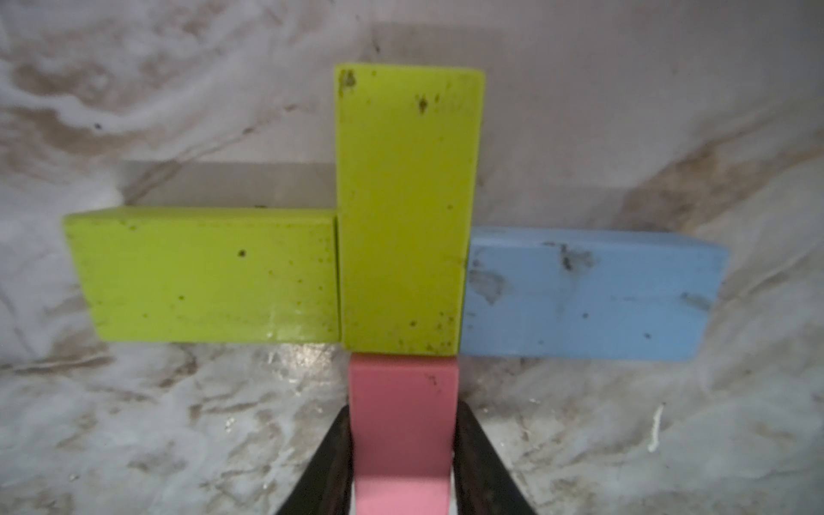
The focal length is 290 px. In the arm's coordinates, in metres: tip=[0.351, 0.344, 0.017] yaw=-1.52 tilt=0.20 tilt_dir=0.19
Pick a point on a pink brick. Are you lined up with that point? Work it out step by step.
Pink brick: pixel (404, 414)
Spot straight below the gripper: (408, 420)
Gap right in the image ≈ -0.001 m
Gap up in the image ≈ 0.017 m
Image right, in the arm's axes = (cos(yaw), sin(yaw)) = (cos(-1.52), sin(-1.52)) = (0.051, -0.999)
Image up, in the arm's axes = (-sin(yaw), cos(yaw)) = (0.999, 0.051)
Move = gap right × image right + gap up × image up = -0.001 × (0.051, -0.999) + 0.017 × (0.999, 0.051) = (0.017, 0.002) m
Target = tip + move = (0.351, 0.344) + (0.017, 0.002) = (0.368, 0.346) m
Length of the move = √(0.017² + 0.002²) = 0.017 m
Lined up (within 0.02 m)? 0.017 < 0.02, so yes
